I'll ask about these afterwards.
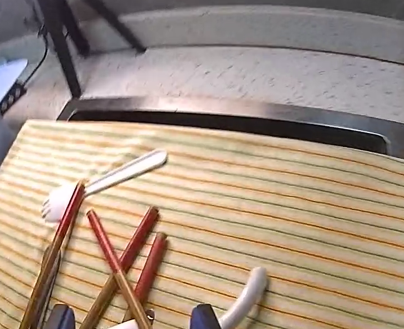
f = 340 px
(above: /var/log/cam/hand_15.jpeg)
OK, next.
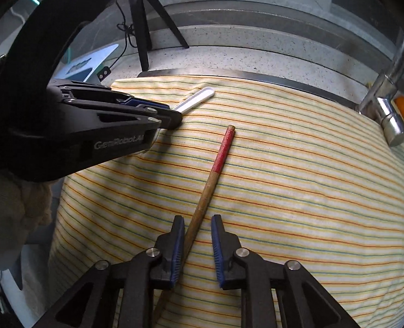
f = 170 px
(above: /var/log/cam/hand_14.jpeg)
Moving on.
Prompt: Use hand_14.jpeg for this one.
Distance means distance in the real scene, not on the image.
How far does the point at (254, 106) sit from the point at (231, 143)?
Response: 5.3 centimeters.

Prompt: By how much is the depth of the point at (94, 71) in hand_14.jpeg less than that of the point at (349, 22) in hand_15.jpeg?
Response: 14.4 centimeters.

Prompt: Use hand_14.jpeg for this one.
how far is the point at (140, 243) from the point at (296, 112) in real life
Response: 19.0 centimeters.

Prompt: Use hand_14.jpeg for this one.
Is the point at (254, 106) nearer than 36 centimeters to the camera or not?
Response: Yep.

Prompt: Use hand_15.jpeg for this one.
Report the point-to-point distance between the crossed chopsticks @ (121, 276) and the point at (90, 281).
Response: 3.0 centimeters.

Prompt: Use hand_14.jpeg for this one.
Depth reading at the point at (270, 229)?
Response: 11.0 centimeters.

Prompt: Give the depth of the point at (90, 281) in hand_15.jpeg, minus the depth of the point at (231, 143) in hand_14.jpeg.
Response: 6.7 centimeters.

